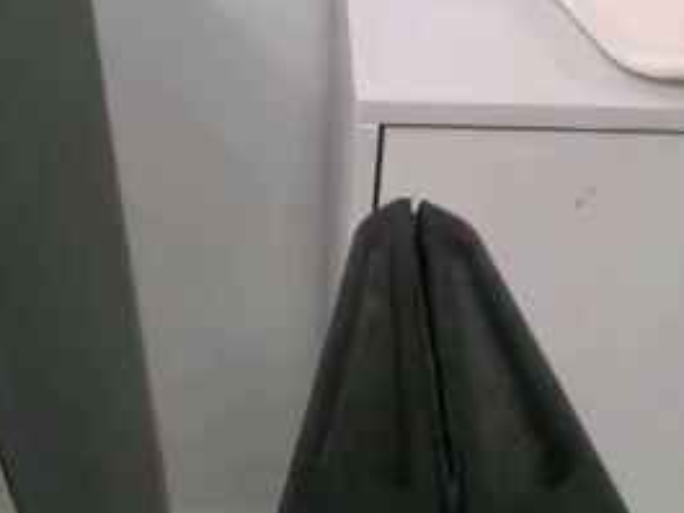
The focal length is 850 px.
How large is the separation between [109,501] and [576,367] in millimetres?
367

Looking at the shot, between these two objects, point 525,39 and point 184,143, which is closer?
point 525,39

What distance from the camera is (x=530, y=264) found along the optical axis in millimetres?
344

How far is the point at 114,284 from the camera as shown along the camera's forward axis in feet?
2.007

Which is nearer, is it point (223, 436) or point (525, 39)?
point (525, 39)

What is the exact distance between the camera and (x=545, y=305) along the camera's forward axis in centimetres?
36.0

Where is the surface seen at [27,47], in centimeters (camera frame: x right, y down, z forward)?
(-15.2, -10.1, 40.7)

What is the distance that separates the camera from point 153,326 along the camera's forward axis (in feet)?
2.338

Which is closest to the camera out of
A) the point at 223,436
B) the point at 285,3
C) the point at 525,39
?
the point at 525,39

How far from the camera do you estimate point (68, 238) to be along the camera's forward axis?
0.492 meters

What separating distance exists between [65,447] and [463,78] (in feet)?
1.075

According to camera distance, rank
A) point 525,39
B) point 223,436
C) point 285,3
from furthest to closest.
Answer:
point 223,436, point 285,3, point 525,39

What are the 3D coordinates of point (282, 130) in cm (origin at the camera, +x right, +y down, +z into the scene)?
(-4.2, -8.8, 59.1)

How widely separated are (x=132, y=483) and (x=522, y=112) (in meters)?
0.506

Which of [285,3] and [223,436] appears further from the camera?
[223,436]

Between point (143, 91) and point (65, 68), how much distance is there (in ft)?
0.318

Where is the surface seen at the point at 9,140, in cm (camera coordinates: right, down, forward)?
(-15.2, -5.3, 38.4)

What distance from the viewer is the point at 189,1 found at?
53.3 cm

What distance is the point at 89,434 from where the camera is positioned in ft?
1.768

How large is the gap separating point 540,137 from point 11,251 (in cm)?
24.3

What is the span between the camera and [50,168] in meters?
0.449

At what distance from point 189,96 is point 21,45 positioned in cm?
17.7

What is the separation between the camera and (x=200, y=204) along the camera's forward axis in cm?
62.9
